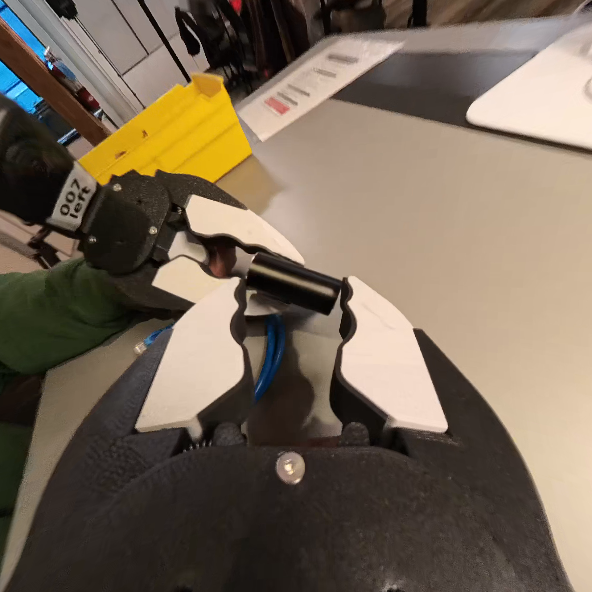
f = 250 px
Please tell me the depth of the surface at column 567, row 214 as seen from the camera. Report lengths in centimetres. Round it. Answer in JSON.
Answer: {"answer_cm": 17}
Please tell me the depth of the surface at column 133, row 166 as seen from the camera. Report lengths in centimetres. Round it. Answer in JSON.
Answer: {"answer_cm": 35}
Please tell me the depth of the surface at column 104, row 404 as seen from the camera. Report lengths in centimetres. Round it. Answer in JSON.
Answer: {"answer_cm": 7}
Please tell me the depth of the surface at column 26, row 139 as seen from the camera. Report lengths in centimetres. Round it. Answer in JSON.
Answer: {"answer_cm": 11}
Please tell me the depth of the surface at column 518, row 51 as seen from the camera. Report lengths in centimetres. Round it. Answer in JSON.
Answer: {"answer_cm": 29}
